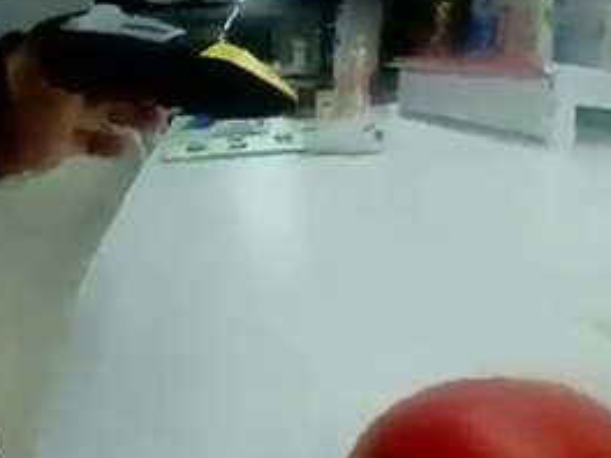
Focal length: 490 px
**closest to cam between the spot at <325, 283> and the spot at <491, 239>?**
spot at <325, 283>

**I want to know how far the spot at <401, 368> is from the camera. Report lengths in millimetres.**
216

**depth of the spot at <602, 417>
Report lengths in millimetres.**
82

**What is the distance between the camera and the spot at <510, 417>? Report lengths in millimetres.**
82

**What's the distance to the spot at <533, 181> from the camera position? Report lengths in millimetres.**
582

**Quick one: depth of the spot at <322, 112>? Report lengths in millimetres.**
1171

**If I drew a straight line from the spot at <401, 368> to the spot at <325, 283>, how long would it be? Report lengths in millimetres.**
108

